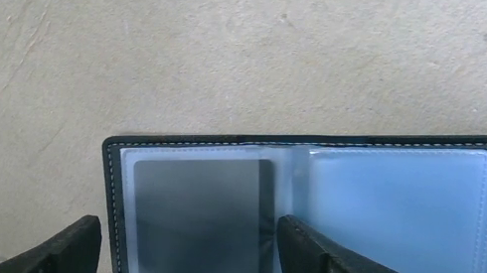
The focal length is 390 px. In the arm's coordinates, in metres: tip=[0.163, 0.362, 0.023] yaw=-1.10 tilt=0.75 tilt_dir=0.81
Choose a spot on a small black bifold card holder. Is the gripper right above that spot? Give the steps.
Small black bifold card holder: pixel (414, 203)
Spot straight below the gripper: (193, 220)
Error right in the picture: about 0.078 m
Error up in the picture: about 0.013 m
Picture right, in the arm's axes = (cos(yaw), sin(yaw)) = (cos(-1.10), sin(-1.10)) = (0.454, -0.891)
Picture up, in the arm's axes = (-sin(yaw), cos(yaw)) = (0.891, 0.454)
Move = error right * picture right + error up * picture up = 0.078 * (0.454, -0.891) + 0.013 * (0.891, 0.454) = (0.047, -0.064) m
Goal = tip + move = (0.163, 0.362) + (0.047, -0.064) = (0.210, 0.298) m
Distance to move = sqrt(0.047^2 + (-0.064)^2) = 0.079 m
Lined up (within 0.02 m)? 0.079 >= 0.02, so no
